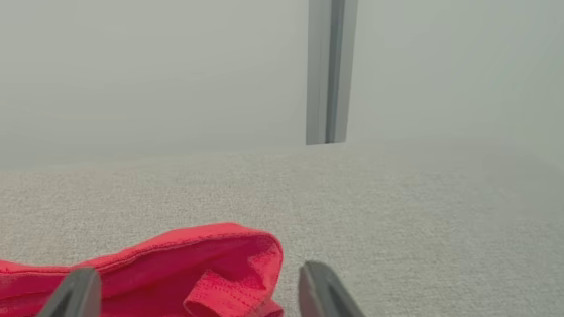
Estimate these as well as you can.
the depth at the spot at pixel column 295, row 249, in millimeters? 320 millimeters
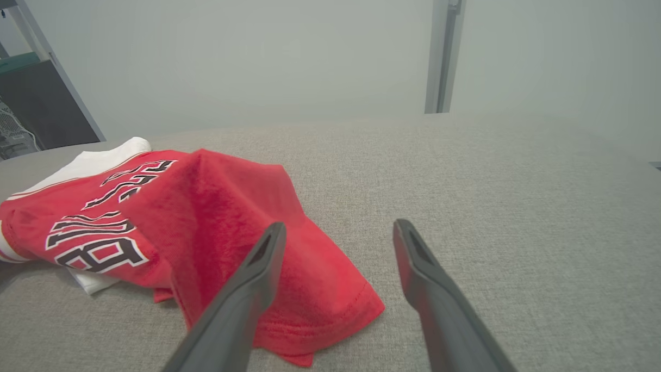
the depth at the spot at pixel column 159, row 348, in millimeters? 152 millimeters
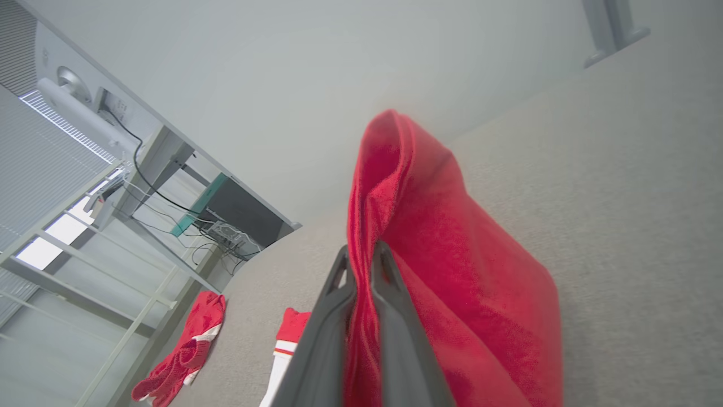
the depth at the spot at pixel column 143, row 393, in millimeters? 483 millimeters
